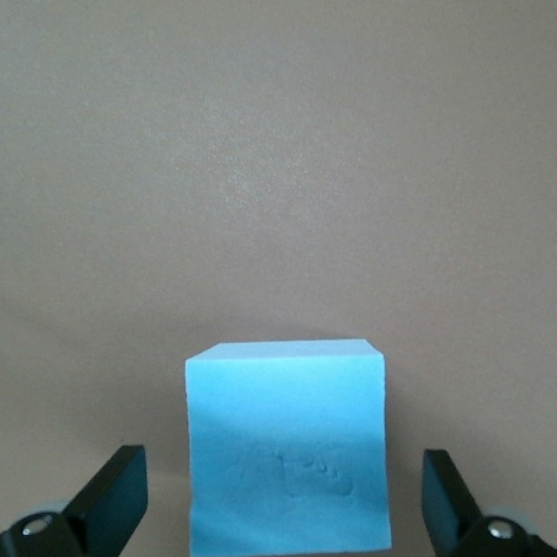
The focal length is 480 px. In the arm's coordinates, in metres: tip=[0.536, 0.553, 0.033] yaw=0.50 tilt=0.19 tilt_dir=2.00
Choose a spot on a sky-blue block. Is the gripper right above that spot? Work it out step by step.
Sky-blue block: pixel (288, 422)
Spot straight below the gripper: (289, 459)
Error right in the image: about 0.001 m
Error up in the image: about 0.017 m
Image right, in the arm's axes = (cos(yaw), sin(yaw)) = (cos(0.50), sin(0.50)) = (0.878, 0.479)
Image up, in the arm's axes = (-sin(yaw), cos(yaw)) = (-0.479, 0.878)
Move = error right * image right + error up * image up = 0.001 * (0.878, 0.479) + 0.017 * (-0.479, 0.878) = (-0.007, 0.015) m
Goal = tip + move = (0.536, 0.553) + (-0.007, 0.015) = (0.529, 0.568) m
Length of the move = sqrt((-0.007)^2 + 0.015^2) = 0.017 m
Lined up (within 0.02 m)? 0.017 < 0.02, so yes
